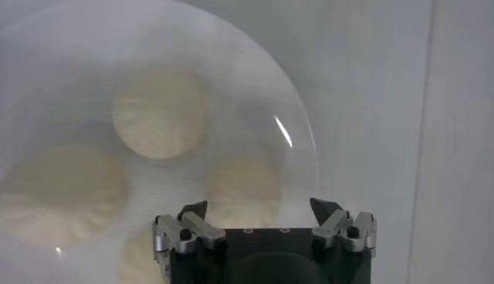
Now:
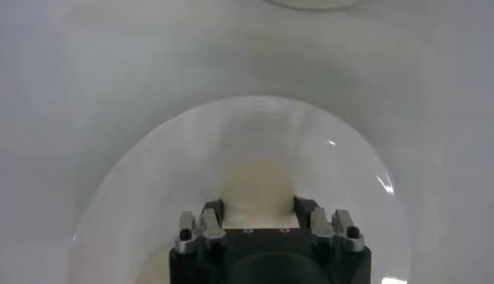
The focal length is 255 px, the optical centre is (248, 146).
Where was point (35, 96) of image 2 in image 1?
out of view
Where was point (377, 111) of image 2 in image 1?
[303, 51]
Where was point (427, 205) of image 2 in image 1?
[345, 149]
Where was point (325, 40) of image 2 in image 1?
out of view
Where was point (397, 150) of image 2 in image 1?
[321, 91]
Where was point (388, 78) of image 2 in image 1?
[316, 22]
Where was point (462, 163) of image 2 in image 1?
[379, 115]
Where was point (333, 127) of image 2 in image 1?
[256, 51]
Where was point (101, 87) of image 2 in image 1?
out of view
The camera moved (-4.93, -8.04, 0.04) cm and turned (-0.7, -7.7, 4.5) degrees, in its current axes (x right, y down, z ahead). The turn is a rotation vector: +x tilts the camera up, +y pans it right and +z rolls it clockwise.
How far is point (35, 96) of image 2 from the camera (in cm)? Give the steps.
Same point in image 1: out of view, so can't triangulate
Depth by eye ≈ 20.5 cm
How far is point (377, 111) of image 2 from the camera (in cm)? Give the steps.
Same point in image 1: (303, 51)
Lens distortion: small
Without the rotation = (303, 51) rotated by (0.7, 7.7, -4.5) degrees = (332, 38)
Shift in y = 38 - 111 = -73 px
Pixels from centre = 38 - 146 = -108 px
Depth = (focal length × move down - pixels from centre × move ahead) / shift = (255 × (-8.04) - (-108) × 0.04) / (-73) = (-2050.2 - (-4.32)) / (-73) = -2045.88 / (-73) = 28.0 cm
